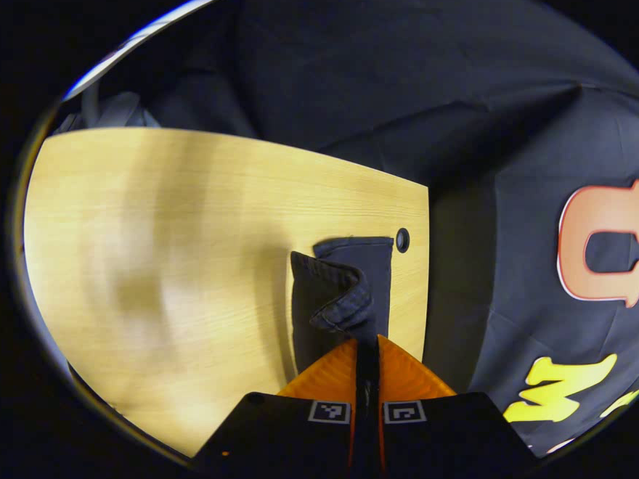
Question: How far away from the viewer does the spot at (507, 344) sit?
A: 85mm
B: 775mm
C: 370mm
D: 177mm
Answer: C

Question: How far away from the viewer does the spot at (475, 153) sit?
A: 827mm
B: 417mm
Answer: B

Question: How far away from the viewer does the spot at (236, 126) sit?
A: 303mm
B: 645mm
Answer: B

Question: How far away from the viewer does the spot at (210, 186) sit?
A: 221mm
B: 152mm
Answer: A

